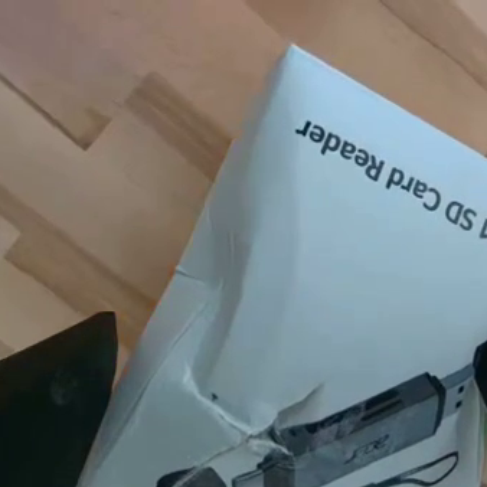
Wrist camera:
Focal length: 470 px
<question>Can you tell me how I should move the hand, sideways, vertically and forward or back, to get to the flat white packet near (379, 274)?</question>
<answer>0.012 m right, then 0.021 m up, then 0.012 m back</answer>
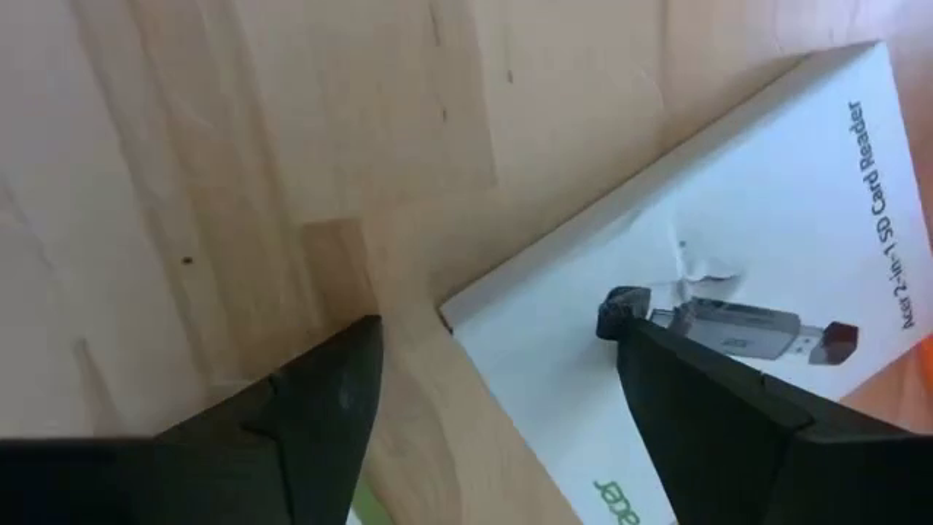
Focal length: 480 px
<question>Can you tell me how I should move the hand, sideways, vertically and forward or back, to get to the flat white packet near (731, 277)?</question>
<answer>0.050 m right, then 0.015 m up, then 0.003 m forward</answer>
